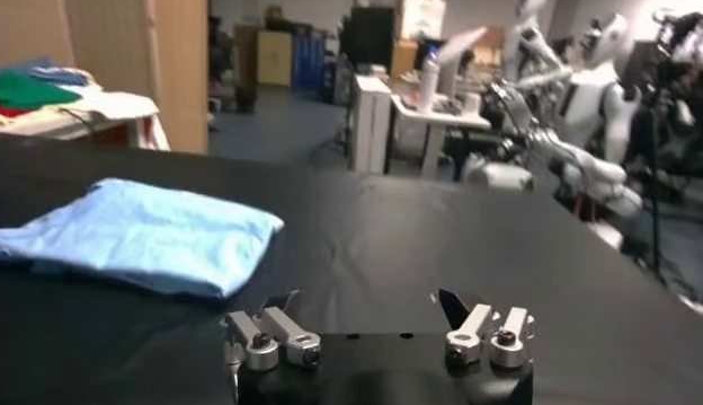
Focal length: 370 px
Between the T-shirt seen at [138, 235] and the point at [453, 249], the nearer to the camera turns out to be the T-shirt seen at [138, 235].
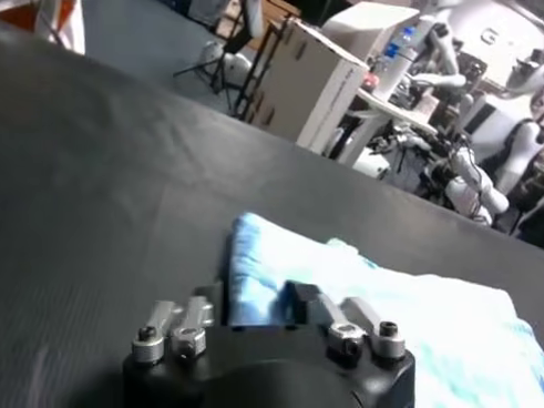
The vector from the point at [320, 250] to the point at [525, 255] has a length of 0.520 meters.
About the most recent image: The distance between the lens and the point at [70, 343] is 0.163 meters.
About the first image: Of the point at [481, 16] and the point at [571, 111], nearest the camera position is the point at [571, 111].
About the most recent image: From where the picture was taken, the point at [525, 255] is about 0.638 meters away.
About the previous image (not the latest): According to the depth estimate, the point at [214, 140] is 3.815 meters from the camera.
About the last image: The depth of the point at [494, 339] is 0.287 meters.
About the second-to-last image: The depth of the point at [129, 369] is 0.288 meters.
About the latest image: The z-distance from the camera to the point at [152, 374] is 0.143 meters.
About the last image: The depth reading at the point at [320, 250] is 0.290 meters.
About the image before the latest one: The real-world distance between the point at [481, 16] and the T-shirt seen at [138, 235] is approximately 7.308 meters.
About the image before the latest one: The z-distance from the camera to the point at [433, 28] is 6.624 meters.
